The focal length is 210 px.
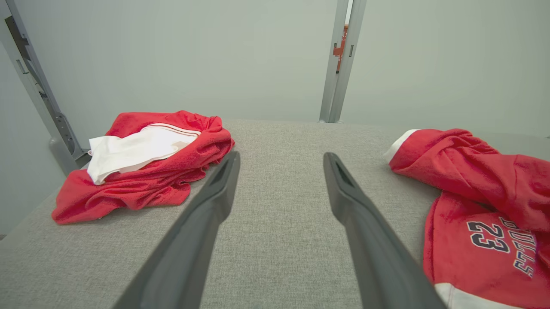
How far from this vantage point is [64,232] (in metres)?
0.21

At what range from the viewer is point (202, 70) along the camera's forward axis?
677 millimetres

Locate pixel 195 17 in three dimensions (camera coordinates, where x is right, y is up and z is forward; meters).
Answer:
(-0.228, 0.379, 0.600)

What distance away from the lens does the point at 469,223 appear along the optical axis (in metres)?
0.21

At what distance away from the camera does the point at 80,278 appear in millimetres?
174

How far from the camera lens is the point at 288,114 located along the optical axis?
2.489 ft

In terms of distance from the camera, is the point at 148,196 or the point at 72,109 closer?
the point at 148,196

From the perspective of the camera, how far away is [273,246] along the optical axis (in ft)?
0.67

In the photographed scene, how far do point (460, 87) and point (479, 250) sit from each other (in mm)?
753

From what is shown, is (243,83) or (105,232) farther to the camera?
(243,83)

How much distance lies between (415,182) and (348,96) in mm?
498

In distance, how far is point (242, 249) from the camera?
0.659 ft

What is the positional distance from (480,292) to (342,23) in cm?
66.7

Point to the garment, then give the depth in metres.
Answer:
(481, 201), 0.229 metres

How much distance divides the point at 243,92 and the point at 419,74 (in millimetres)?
587

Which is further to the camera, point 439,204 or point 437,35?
point 437,35

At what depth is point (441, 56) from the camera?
65.1cm

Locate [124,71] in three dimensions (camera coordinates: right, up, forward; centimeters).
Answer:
(-49.1, 25.2, 67.5)
